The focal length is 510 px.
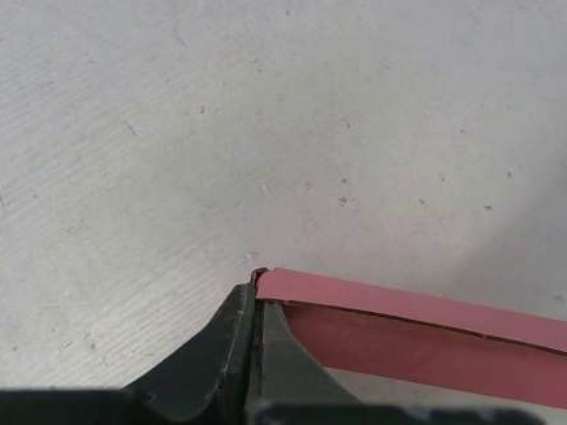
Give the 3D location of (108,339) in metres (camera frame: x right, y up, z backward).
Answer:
(-0.077, -0.056, -0.220)

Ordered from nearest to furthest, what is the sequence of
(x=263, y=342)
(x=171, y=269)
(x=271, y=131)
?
(x=263, y=342)
(x=171, y=269)
(x=271, y=131)

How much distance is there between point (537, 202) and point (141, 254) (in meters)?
0.19

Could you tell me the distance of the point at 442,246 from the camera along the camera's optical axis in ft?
0.79

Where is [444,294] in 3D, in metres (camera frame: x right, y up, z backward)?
(0.074, -0.038, -0.236)

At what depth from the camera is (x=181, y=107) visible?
0.828 ft

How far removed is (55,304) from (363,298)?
15.1 cm

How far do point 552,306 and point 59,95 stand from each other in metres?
0.26

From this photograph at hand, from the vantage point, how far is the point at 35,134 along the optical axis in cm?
24.3

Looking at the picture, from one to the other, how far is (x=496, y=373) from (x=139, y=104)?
0.641 feet

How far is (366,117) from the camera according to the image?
257mm

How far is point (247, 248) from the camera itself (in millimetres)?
235

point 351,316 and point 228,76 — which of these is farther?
point 228,76

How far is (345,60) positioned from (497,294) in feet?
0.45

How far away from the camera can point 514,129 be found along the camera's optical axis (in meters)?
0.26

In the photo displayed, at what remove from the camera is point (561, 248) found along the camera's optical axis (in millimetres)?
245

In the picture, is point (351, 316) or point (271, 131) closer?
point (351, 316)

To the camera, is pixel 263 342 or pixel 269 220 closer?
pixel 263 342

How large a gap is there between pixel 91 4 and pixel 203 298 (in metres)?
0.16

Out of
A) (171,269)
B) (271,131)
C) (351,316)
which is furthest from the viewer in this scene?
(271,131)

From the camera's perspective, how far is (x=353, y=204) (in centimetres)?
24.5

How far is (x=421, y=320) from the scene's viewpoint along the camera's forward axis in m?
0.13

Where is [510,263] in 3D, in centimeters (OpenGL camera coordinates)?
(10.7, -2.4, -24.2)
